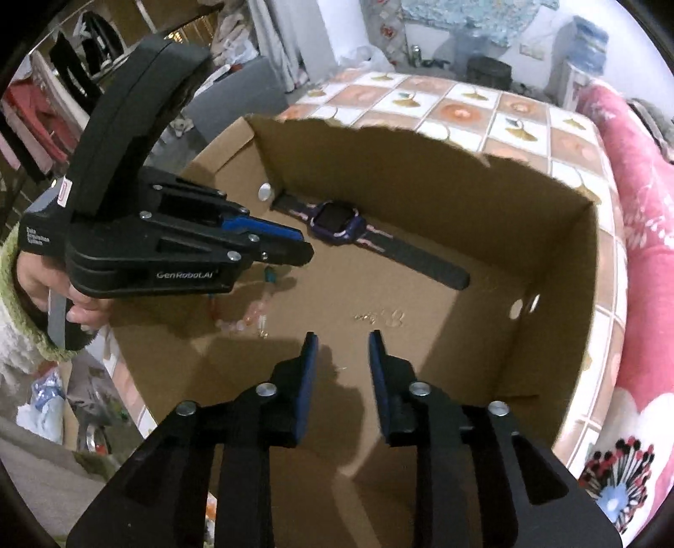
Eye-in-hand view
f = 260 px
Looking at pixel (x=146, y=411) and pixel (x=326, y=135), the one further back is pixel (x=146, y=411).
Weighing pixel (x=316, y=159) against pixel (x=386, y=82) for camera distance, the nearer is pixel (x=316, y=159).
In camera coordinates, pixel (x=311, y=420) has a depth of 18.4 cm.
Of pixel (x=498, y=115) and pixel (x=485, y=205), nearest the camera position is pixel (x=485, y=205).
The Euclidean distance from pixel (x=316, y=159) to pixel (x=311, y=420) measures 22.3 cm.
